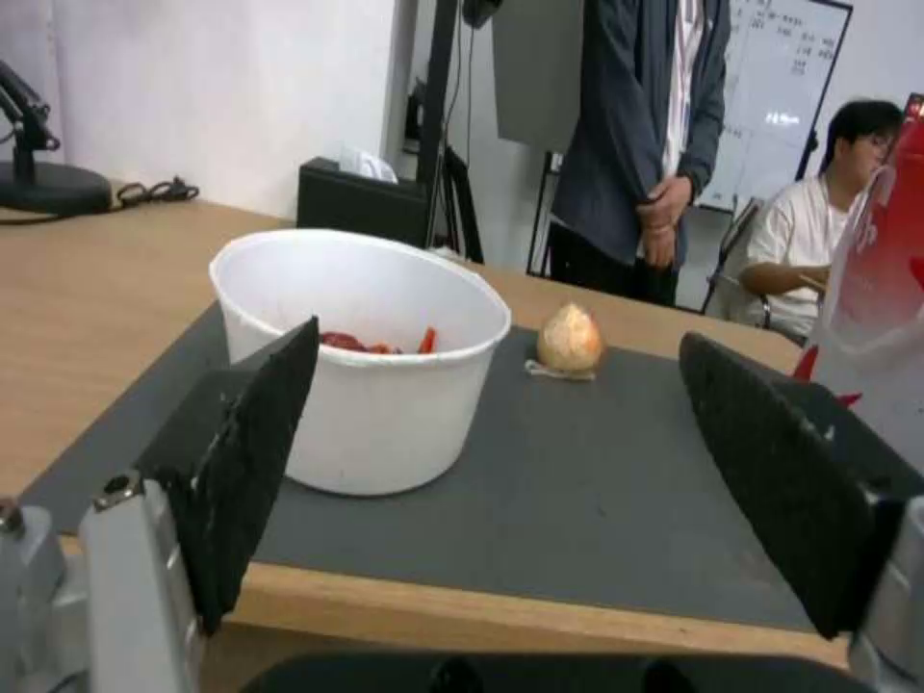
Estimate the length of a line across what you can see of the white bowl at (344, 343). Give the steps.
Actual size ≈ 22.1 cm
Edges: (302, 482), (377, 238)
Size in the image = √((377 − 302)² + (482 − 238)²) = 255 px
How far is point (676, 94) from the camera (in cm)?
120.9
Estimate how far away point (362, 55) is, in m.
0.792
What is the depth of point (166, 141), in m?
0.803
